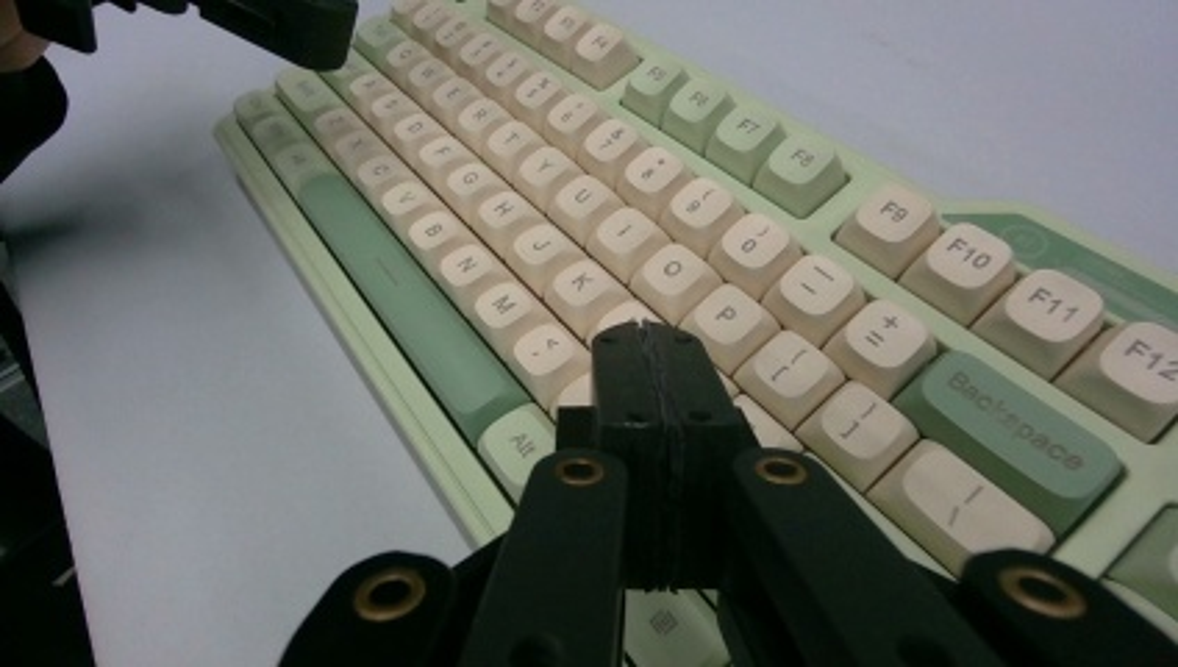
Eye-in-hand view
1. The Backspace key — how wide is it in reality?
0.018 metres
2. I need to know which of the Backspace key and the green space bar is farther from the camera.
the green space bar
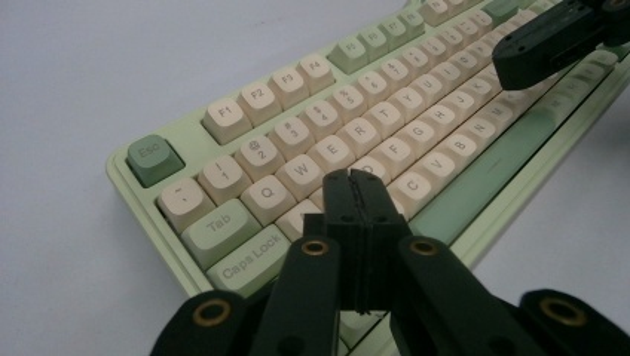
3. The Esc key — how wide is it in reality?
0.020 metres
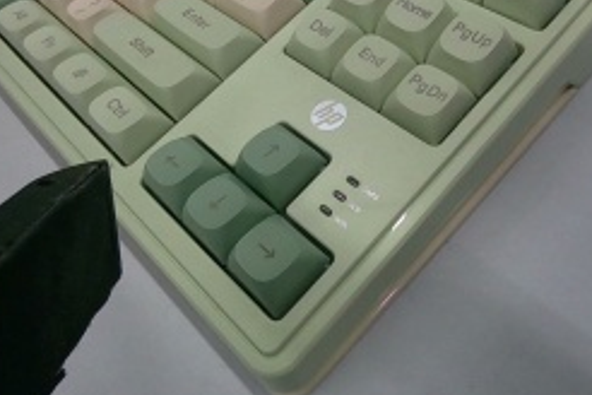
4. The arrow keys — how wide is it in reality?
0.016 metres
